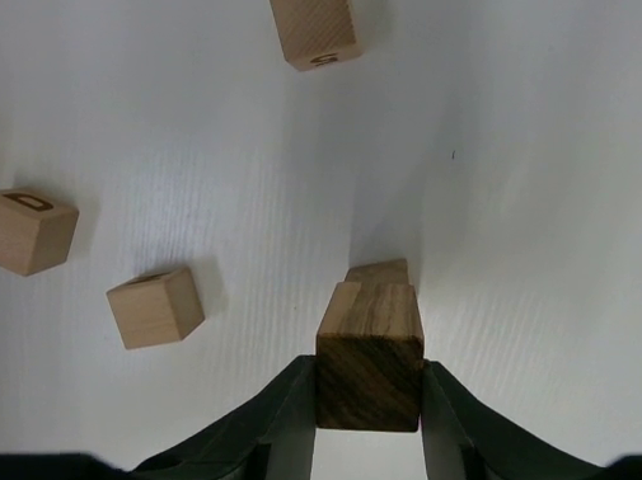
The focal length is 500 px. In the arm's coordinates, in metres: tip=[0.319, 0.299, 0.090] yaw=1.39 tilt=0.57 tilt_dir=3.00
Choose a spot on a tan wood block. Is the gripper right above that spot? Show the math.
Tan wood block: pixel (22, 230)
Going straight down, the gripper lands at: (364, 373)
Gap right in the picture: about -0.156 m
Gap up in the picture: about 0.031 m
Picture right, in the arm's axes = (cos(yaw), sin(yaw)) = (cos(1.39), sin(1.39)) = (0.180, 0.984)
Picture up, in the arm's axes = (-sin(yaw), cos(yaw)) = (-0.984, 0.180)
Move = gap right * picture right + gap up * picture up = -0.156 * (0.180, 0.984) + 0.031 * (-0.984, 0.180) = (-0.059, -0.148) m
Goal = tip + move = (0.319, 0.299) + (-0.059, -0.148) = (0.260, 0.151) m
Distance to move = sqrt((-0.059)^2 + (-0.148)^2) = 0.159 m
Lined up (within 0.02 m)? 0.159 >= 0.02, so no
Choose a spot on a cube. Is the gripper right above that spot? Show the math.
Cube: pixel (369, 335)
Going straight down, the gripper lands at: (364, 373)
Gap right in the picture: about 0.002 m
Gap up in the picture: about 0.016 m
Picture right, in the arm's axes = (cos(yaw), sin(yaw)) = (cos(1.39), sin(1.39)) = (0.180, 0.984)
Picture up, in the arm's axes = (-sin(yaw), cos(yaw)) = (-0.984, 0.180)
Move = gap right * picture right + gap up * picture up = 0.002 * (0.180, 0.984) + 0.016 * (-0.984, 0.180) = (-0.015, 0.005) m
Goal = tip + move = (0.319, 0.299) + (-0.015, 0.005) = (0.304, 0.304) m
Distance to move = sqrt((-0.015)^2 + 0.005^2) = 0.016 m
Lined up (within 0.02 m)? 0.016 < 0.02, so yes
